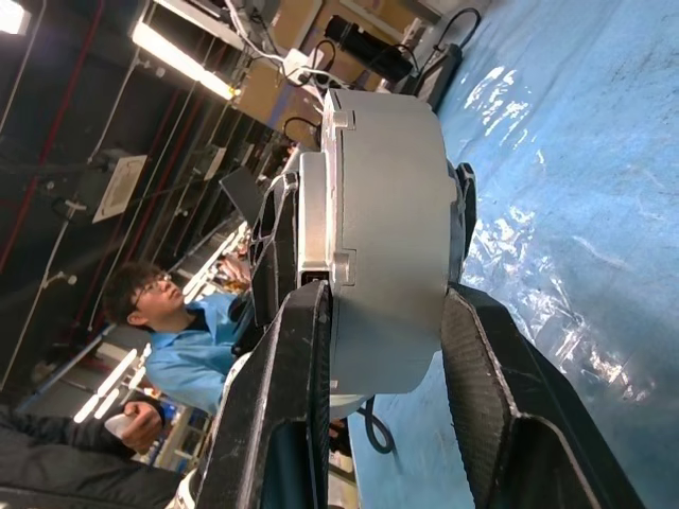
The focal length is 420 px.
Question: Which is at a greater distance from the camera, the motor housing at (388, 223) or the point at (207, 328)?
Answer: point at (207, 328)

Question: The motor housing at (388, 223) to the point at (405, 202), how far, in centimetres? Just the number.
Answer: 0.6

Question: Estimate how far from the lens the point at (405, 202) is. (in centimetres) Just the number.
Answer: 9.0

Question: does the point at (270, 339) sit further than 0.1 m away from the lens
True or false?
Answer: false

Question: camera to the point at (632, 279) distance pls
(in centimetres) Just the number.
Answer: 18.0

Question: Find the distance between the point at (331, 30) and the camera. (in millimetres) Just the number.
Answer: 864

